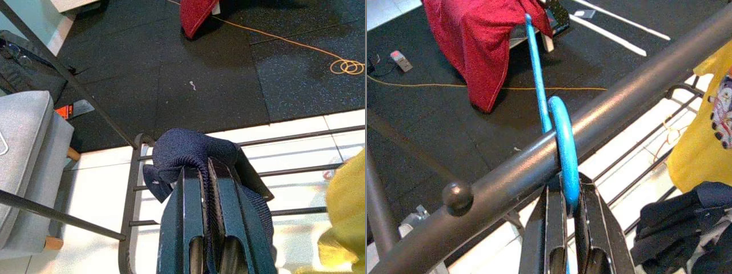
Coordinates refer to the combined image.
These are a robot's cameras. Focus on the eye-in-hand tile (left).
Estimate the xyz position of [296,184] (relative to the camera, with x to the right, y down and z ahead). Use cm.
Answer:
(36.5, 15.7, 73.9)

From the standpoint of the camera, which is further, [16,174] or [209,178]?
[16,174]

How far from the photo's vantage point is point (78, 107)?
1.202m

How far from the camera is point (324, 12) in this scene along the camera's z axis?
109.4 cm

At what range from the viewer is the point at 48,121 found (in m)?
0.782

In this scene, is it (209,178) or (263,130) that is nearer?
(209,178)

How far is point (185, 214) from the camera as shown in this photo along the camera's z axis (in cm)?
7.5

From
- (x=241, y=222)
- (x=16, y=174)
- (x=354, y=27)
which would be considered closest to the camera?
(x=241, y=222)

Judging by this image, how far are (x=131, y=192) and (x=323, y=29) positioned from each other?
1075 mm

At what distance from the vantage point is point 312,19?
1089 mm

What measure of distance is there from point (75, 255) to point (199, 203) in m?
0.920

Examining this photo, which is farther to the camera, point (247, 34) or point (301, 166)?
point (247, 34)

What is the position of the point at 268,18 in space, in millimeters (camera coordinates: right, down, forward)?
(439, -593, 1175)

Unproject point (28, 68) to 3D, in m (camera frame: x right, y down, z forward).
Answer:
(-0.782, -0.336, 1.172)

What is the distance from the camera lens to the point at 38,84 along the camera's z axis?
120.4 cm

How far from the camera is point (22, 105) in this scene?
76.4cm

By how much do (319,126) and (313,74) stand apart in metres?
0.245

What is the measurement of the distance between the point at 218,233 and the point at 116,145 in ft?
3.235

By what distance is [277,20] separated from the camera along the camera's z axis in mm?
1150

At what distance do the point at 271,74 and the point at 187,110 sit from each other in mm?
387

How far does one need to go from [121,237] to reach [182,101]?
0.613m

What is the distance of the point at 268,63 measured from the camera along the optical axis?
1017 mm

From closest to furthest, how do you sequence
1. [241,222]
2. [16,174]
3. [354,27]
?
[241,222]
[16,174]
[354,27]
